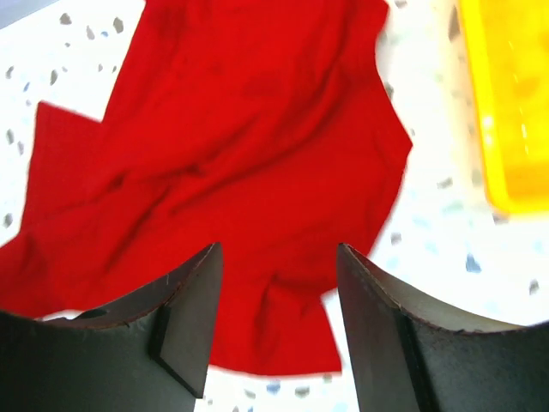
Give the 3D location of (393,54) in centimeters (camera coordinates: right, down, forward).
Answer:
(10.0, -14.0, 30.0)

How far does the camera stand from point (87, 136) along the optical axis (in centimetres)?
39.9

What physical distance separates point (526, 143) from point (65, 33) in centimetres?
50.1

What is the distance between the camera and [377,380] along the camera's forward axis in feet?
0.287

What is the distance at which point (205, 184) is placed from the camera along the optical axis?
1.124ft

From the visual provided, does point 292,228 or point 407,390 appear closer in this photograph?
point 407,390

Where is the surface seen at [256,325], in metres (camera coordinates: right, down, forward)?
(-0.027, 0.122, 0.359)

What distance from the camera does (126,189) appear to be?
36.8cm

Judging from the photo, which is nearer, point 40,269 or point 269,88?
point 269,88

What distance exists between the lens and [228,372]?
37.7 centimetres

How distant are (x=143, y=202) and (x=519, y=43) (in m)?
0.379

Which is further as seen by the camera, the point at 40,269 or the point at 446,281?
the point at 40,269

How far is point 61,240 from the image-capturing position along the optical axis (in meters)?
0.391

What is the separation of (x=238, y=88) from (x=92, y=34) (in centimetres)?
20.3

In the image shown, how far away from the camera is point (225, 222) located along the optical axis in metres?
0.357

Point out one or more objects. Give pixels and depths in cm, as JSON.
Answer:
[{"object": "tray", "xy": [506, 103], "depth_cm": 27.6}]

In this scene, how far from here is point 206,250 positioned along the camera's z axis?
13.4cm

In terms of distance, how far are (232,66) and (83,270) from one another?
0.301m
